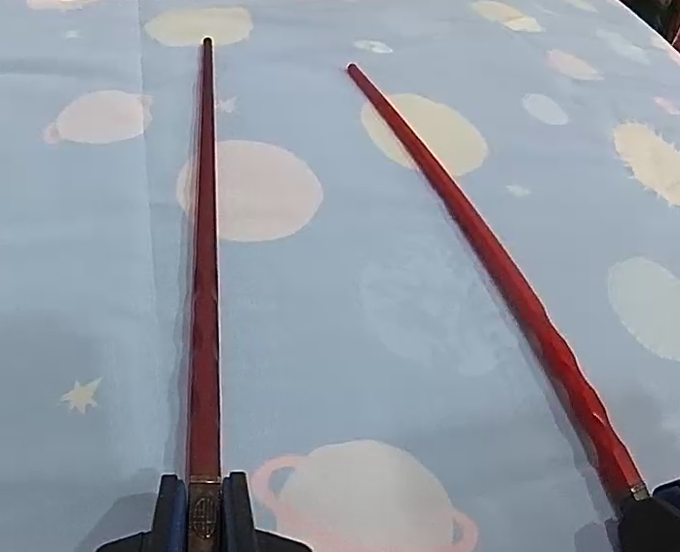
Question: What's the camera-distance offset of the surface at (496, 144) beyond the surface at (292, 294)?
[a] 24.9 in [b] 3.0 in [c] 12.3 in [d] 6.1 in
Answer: b

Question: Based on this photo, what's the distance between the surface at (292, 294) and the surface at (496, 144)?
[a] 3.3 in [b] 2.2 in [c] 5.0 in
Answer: c

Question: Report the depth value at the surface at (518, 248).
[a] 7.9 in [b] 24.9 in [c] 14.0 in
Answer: a

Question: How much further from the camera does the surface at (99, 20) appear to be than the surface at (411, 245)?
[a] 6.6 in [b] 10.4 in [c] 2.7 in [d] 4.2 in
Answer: c

